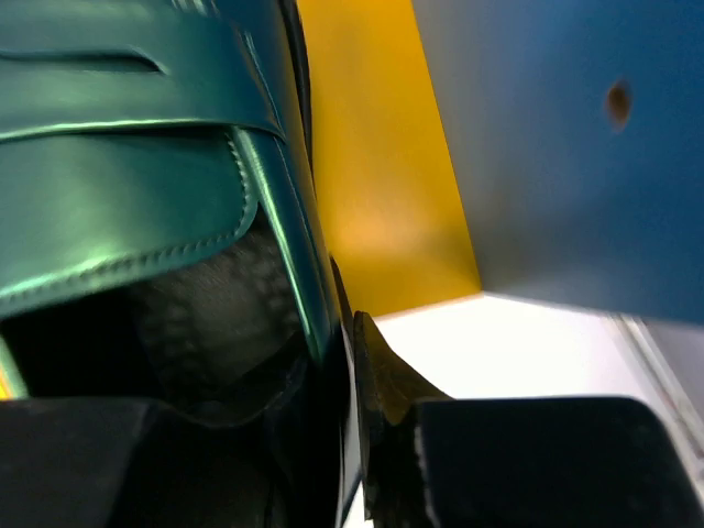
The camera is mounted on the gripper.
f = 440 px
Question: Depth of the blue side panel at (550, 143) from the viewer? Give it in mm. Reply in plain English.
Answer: The camera is separated from the blue side panel at (550, 143) by 103 mm.

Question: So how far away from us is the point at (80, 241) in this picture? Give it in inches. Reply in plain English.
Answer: In camera coordinates, the point at (80, 241) has a depth of 3.2 in.

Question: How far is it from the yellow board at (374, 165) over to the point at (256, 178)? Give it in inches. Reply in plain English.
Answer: The point at (256, 178) lies at a distance from the yellow board at (374, 165) of about 4.3 in.

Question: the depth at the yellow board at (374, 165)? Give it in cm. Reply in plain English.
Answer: In this image, the depth of the yellow board at (374, 165) is roughly 20.0 cm.

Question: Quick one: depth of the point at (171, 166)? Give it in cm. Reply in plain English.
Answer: The depth of the point at (171, 166) is 9.0 cm.

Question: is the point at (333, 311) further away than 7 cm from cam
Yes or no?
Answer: Yes

